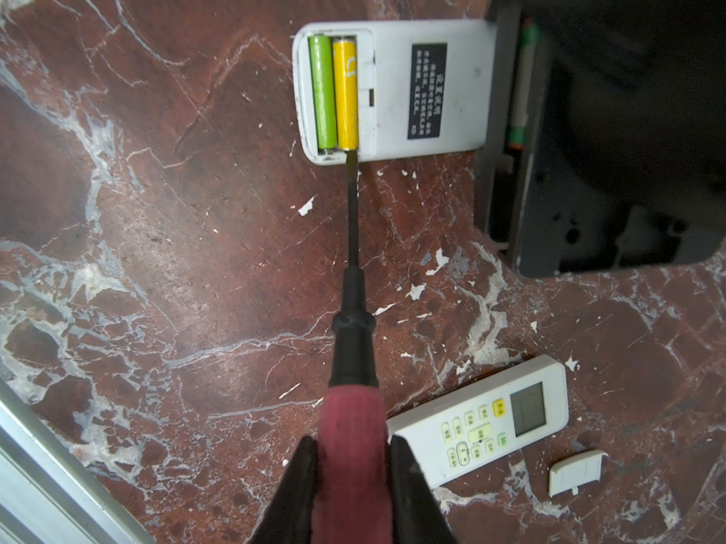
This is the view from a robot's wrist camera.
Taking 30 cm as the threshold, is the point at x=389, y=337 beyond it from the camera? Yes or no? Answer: no
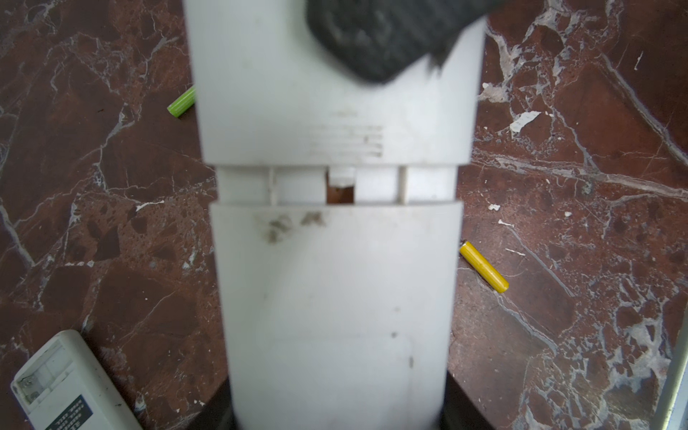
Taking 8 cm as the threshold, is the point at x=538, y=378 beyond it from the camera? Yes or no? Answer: yes
